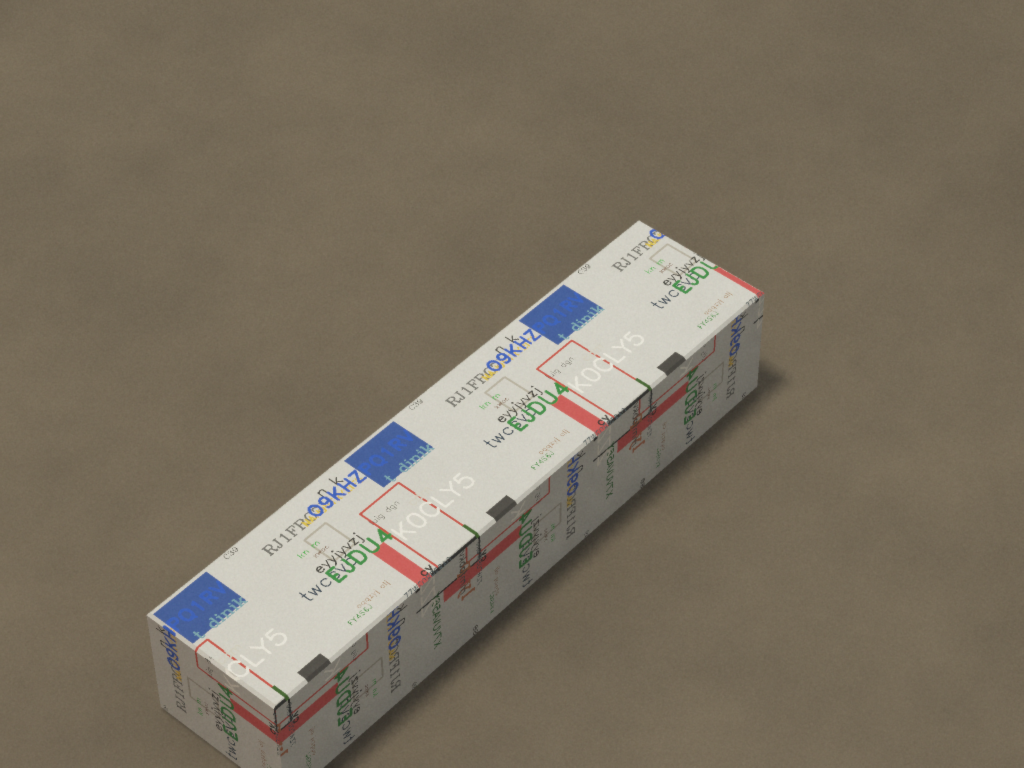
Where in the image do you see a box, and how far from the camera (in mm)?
[455,505], 711 mm

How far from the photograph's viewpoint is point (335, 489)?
0.715 meters

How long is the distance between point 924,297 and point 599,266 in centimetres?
10.5

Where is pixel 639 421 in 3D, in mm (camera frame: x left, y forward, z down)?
(-33, 743, 10)

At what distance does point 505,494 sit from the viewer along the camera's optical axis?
2.341ft

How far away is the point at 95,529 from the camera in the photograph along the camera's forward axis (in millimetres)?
757

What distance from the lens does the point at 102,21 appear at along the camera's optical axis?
2.973ft

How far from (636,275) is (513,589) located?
0.313 feet

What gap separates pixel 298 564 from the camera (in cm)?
69.8

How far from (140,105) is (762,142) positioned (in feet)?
0.630

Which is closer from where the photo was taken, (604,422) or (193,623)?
(193,623)

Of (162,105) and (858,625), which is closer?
(858,625)

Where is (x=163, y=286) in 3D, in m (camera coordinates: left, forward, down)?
(0.101, 0.821, -0.028)

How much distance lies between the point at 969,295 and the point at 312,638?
241 millimetres

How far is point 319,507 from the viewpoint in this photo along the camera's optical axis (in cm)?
71.1

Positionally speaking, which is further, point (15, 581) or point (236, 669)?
point (15, 581)

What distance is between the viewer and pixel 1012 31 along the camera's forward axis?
2.952 feet

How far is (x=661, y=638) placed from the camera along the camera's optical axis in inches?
28.72
